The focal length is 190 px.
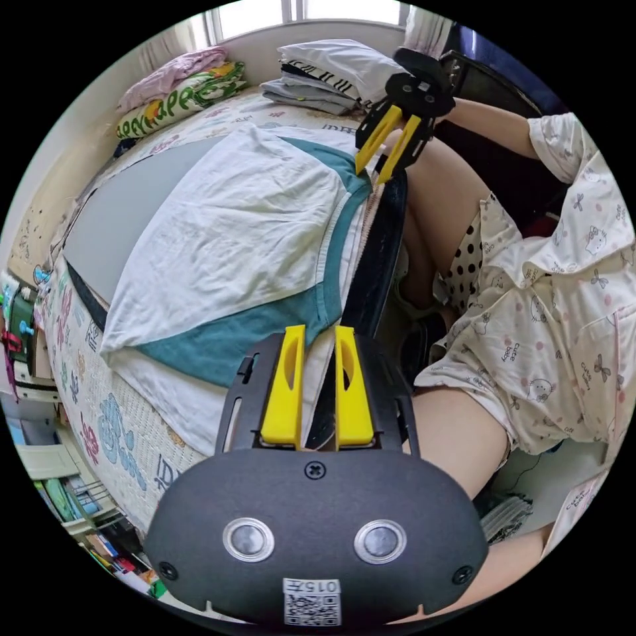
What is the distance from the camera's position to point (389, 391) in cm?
7.8

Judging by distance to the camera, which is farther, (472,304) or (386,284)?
(472,304)

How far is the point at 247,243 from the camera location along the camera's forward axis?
8.34 inches

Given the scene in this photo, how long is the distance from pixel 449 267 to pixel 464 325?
14.7 centimetres

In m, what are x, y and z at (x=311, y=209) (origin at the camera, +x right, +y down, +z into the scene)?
(-0.013, -0.155, 0.223)

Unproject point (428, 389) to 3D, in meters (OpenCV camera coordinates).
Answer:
(0.212, 0.126, 0.319)

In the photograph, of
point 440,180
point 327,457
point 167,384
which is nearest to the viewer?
point 327,457

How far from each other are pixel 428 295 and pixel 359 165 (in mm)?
459

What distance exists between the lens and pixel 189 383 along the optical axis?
0.181 meters

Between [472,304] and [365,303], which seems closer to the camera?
[365,303]

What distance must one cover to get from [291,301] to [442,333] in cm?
38.2

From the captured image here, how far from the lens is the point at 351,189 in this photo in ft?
0.775

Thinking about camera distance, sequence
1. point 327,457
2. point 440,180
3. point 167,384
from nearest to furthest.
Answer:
point 327,457 < point 167,384 < point 440,180

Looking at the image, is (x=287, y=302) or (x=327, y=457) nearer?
(x=327, y=457)

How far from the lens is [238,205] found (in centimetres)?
22.4

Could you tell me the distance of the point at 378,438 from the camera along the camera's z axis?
0.198ft

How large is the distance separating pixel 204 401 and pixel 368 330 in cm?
20.7

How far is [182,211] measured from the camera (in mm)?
226

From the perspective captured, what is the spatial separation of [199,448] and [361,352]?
22.9cm

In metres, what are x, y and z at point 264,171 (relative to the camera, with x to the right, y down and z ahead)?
(-0.094, -0.252, 0.236)

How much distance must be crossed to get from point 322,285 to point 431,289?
480mm

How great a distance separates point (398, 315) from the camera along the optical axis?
30.57 inches

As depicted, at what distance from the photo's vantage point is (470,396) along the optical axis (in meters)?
0.243
